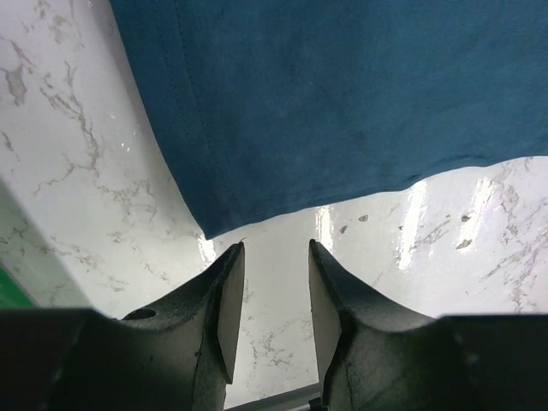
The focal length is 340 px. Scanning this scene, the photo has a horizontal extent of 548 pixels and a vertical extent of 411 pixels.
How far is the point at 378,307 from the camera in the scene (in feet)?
0.252

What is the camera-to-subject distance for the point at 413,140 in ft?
0.513

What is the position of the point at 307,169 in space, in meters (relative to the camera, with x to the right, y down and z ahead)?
(0.013, -0.017, 0.152)

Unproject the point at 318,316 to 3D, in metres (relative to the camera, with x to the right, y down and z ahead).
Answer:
(0.013, 0.034, 0.105)

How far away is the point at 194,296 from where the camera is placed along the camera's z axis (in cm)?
8.6

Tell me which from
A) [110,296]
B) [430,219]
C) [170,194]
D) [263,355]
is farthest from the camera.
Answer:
[263,355]

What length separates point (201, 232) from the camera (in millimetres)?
162

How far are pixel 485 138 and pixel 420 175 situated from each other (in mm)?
36

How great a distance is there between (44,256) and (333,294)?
0.437 ft

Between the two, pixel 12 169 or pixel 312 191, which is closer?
pixel 12 169

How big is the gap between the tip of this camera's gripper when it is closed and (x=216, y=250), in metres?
0.037

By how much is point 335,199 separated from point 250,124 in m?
0.059

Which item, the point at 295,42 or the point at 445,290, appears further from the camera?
the point at 445,290

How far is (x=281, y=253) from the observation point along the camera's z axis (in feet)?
0.598

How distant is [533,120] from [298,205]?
0.125 meters

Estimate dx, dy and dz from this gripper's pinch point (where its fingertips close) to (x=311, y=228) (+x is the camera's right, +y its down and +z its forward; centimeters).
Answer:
(1.9, -0.7, 2.7)

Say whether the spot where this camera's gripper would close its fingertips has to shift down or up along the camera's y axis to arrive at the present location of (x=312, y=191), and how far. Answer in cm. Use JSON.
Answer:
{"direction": "up", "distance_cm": 2.6}

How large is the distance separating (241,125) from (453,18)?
9.1 cm

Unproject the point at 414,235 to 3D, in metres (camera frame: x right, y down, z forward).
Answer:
(0.082, 0.017, 0.201)

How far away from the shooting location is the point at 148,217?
0.149 m

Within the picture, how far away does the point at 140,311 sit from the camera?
0.242 feet

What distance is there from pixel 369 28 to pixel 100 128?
10.5cm

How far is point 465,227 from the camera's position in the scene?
0.680 feet

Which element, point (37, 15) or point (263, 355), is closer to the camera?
point (37, 15)

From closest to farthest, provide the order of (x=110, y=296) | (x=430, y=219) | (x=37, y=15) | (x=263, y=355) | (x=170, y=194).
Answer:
(x=37, y=15), (x=170, y=194), (x=110, y=296), (x=430, y=219), (x=263, y=355)

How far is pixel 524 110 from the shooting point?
16.1cm

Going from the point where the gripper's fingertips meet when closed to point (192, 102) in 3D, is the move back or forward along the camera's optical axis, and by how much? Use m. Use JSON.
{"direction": "back", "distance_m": 0.027}
